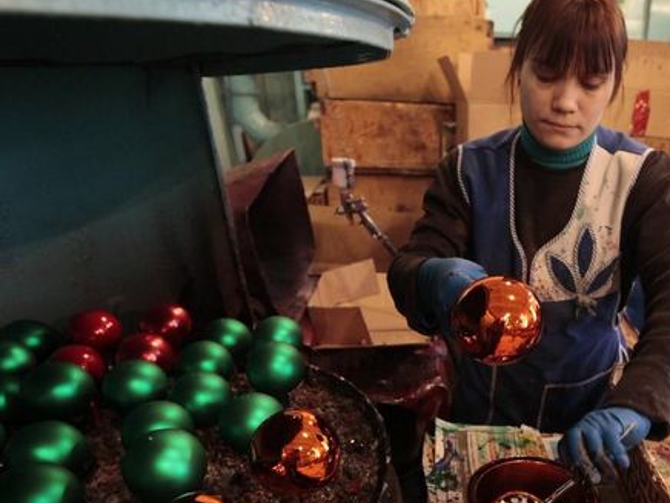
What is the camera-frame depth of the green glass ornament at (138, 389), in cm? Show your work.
Opposite edges: (101, 386), (167, 386)
Physical size across the line of sight ≈ 8.8 cm
Apparent size = 167 − 101 = 66 px
Focal length ≈ 510 px
Distance from the camera = focal length × physical size ÷ apparent size = 510 × 8.8 ÷ 66 = 68.0 cm
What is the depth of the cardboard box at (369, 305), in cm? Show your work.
Opposite edges: (306, 338), (427, 338)
Physical size across the line of sight ≈ 29.2 cm
Apparent size = 427 − 306 = 121 px
Distance from the camera = focal length × physical size ÷ apparent size = 510 × 29.2 ÷ 121 = 123.1 cm
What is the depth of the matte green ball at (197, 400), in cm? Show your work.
Opposite edges: (180, 376), (219, 415)
Physical size across the line of sight ≈ 7.4 cm
Apparent size = √((219 − 180)² + (415 − 376)²) = 55 px
Distance from the camera = focal length × physical size ÷ apparent size = 510 × 7.4 ÷ 55 = 68.6 cm
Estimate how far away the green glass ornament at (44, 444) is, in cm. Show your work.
Opposite edges: (6, 446), (93, 455)
Physical size across the line of sight ≈ 10.2 cm
Apparent size = √((93 − 6)² + (455 − 446)²) = 87 px
Distance from the camera = focal length × physical size ÷ apparent size = 510 × 10.2 ÷ 87 = 59.8 cm
